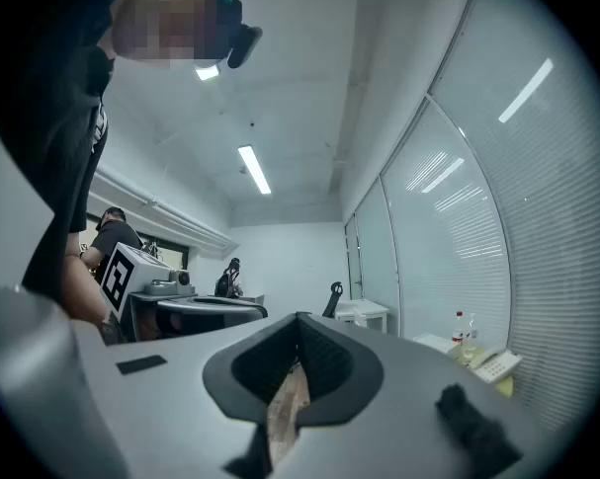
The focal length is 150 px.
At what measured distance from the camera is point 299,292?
3428mm

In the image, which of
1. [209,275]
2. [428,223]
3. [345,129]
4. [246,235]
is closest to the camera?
[428,223]

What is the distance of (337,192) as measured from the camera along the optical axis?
157.26 inches

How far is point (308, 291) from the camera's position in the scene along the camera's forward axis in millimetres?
3427

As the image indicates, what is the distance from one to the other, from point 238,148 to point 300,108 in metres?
1.073

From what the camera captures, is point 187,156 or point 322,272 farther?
point 322,272

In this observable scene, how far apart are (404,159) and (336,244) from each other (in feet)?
8.634

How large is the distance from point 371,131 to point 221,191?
3.567 m

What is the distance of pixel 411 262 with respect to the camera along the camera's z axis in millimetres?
1240

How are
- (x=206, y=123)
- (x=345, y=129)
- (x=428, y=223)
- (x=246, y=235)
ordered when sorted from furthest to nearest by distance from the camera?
(x=246, y=235)
(x=345, y=129)
(x=206, y=123)
(x=428, y=223)

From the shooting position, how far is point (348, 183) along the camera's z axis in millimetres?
3026

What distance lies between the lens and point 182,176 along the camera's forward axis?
2214 mm

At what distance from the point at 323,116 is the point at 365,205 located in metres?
1.572

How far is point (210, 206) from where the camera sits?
3.108 metres

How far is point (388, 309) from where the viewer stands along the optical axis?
1.565 meters

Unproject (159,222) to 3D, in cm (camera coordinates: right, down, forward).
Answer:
(-215.4, -26.3, 176.5)

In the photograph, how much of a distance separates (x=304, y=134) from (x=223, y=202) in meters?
2.688

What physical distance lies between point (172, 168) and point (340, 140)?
3.063m

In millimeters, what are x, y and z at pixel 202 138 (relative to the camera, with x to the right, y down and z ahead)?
(-1681, -1754, 2001)

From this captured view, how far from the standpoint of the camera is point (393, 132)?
4.034 ft

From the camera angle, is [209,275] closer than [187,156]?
No

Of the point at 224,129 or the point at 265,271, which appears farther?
the point at 265,271

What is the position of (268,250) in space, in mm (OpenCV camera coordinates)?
(-802, 276, 3717)
